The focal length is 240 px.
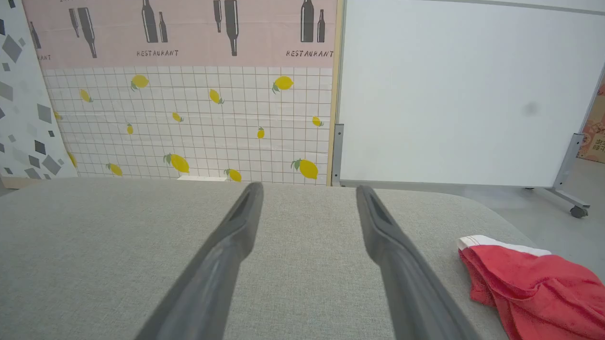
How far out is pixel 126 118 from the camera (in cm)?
101.7

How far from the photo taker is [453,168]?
3.667 feet

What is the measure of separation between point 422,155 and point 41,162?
6.273 ft

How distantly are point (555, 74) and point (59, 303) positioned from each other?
1572mm

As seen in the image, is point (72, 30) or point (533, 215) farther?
point (533, 215)

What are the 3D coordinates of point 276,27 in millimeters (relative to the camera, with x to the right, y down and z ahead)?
(-90, -510, 842)

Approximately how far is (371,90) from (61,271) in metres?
1.051

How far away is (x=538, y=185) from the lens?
1112 millimetres

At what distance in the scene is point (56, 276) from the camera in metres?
0.274

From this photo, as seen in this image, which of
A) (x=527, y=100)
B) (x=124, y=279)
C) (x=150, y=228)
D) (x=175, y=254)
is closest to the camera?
(x=124, y=279)

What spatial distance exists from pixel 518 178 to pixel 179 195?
142.6cm

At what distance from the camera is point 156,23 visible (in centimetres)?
86.0

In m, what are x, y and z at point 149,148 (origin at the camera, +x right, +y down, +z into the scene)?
(-0.693, -0.100, 1.064)

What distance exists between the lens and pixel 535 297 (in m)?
0.212

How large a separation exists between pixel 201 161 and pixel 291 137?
0.431 meters

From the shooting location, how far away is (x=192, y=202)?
1.427ft

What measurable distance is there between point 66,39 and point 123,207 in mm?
998

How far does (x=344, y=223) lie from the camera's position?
0.382 m

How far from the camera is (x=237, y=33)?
85.7 cm

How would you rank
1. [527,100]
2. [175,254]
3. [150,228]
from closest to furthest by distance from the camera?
[175,254] < [150,228] < [527,100]

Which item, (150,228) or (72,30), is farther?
(72,30)

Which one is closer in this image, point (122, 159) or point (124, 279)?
point (124, 279)

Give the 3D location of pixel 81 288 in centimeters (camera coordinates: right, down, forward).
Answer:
(-25.3, 13.6, 26.1)
